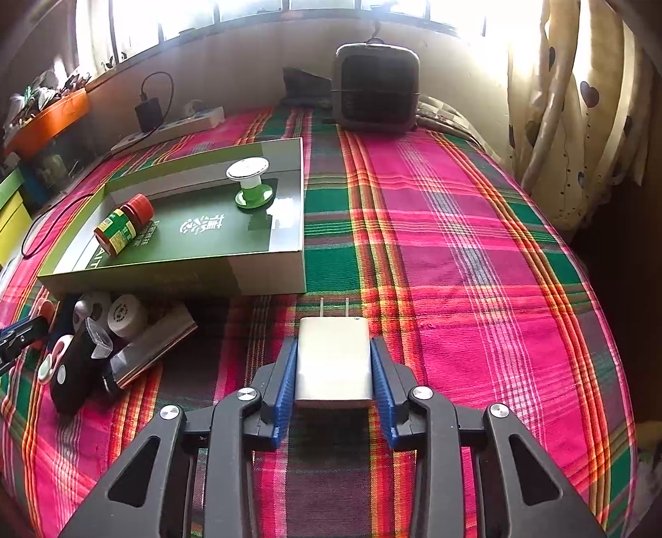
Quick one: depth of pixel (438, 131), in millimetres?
It's about 361 mm away.

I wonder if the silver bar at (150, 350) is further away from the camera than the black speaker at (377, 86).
no

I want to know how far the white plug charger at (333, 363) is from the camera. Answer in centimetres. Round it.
Maybe 11 cm.

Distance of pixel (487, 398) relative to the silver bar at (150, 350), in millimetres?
I get 183 mm.

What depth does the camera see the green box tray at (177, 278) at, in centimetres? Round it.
Somewhere near 13 cm.

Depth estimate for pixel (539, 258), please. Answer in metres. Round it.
Somewhere near 0.17 m.

